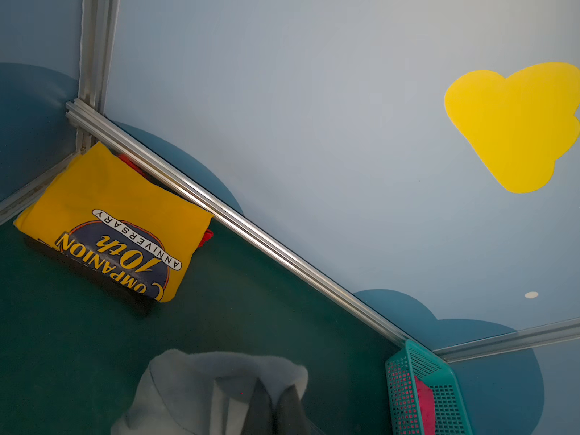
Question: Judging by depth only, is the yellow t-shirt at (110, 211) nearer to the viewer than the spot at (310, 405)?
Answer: Yes.

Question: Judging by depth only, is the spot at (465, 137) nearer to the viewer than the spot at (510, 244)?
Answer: Yes.

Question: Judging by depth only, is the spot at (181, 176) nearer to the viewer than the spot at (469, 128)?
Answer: No.

